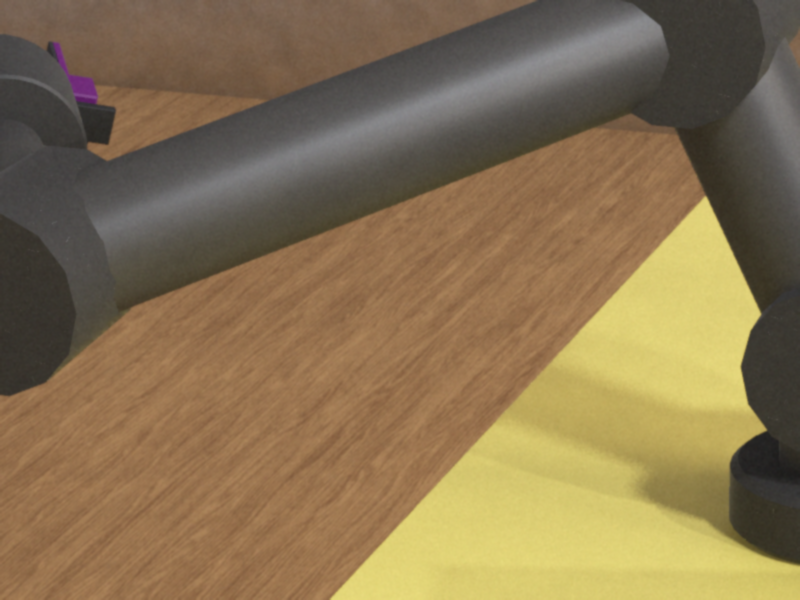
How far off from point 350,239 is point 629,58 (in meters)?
3.13

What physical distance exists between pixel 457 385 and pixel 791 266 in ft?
8.41

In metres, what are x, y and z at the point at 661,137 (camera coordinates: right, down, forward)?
(0.406, -0.252, 5.081)

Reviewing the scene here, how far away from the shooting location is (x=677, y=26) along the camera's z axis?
1527mm

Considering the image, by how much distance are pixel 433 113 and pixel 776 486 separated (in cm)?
26.3

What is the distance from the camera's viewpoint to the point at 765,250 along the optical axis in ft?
5.14

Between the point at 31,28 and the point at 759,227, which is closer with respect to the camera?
the point at 759,227

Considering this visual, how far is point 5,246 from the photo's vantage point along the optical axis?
141.7 cm

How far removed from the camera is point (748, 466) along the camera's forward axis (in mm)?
1619

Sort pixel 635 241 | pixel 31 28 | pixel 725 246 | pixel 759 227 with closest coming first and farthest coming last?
pixel 759 227 < pixel 725 246 < pixel 635 241 < pixel 31 28

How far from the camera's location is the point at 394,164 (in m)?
1.49

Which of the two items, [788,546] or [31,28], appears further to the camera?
[31,28]

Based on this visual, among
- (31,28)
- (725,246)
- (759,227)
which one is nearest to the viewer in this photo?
(759,227)

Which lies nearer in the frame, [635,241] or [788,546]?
[788,546]

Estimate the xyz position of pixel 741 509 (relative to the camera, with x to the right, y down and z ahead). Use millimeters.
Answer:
(168, 103, 1611)

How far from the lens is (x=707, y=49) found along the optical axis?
5.005 feet

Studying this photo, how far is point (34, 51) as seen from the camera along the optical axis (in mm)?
1609

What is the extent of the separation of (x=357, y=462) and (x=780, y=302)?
235.6 centimetres

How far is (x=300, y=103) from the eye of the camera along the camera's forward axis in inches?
58.68

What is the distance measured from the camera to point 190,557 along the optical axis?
11.968ft

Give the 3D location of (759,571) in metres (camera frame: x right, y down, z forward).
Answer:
(0.174, 0.131, 1.586)

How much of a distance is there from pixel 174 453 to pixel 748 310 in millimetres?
2066

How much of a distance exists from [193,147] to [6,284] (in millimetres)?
112
